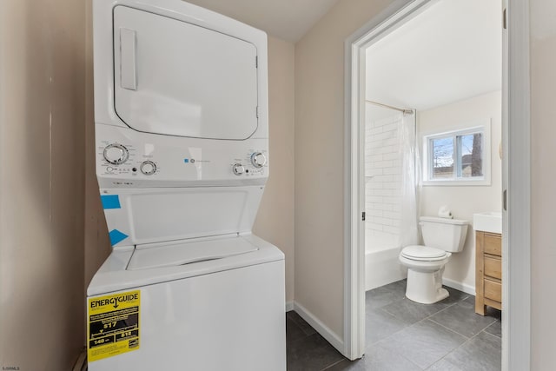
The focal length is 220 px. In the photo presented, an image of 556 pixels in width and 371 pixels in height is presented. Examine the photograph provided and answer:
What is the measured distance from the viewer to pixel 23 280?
71 cm

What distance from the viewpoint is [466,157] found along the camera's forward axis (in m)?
2.67

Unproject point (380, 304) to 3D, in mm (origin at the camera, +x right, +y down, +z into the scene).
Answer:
(993, 1158, 2188)

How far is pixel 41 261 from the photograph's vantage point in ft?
2.75

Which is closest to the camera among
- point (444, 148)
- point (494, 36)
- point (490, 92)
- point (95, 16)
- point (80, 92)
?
point (95, 16)

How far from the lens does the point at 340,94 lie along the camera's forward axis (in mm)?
1559

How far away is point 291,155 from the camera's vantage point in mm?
2078

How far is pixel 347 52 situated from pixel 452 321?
229 centimetres

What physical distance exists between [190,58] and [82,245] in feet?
4.09

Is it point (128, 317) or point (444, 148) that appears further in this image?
point (444, 148)

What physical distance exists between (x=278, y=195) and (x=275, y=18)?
1400mm

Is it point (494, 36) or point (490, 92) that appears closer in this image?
point (494, 36)

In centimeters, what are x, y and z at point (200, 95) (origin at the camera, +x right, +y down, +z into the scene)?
(-34, -40, 99)

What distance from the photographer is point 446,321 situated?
1.90 m

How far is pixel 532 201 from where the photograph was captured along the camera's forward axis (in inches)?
31.0

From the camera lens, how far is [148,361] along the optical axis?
0.71m

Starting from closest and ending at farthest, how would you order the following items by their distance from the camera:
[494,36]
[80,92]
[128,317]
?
1. [128,317]
2. [80,92]
3. [494,36]

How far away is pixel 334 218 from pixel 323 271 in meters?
0.44

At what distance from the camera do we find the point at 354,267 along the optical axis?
1.48 meters

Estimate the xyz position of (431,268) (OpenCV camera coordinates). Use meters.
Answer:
(1.47, 0.79, 2.16)

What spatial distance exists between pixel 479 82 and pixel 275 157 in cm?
214

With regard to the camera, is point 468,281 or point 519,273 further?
point 468,281

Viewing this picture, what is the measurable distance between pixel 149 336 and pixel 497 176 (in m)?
3.25
